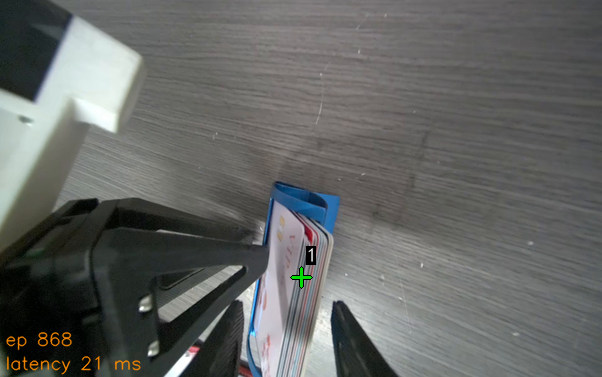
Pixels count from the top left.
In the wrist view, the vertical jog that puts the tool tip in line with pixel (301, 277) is 0.6 inches up.
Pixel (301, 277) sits 3.6 inches from the camera.
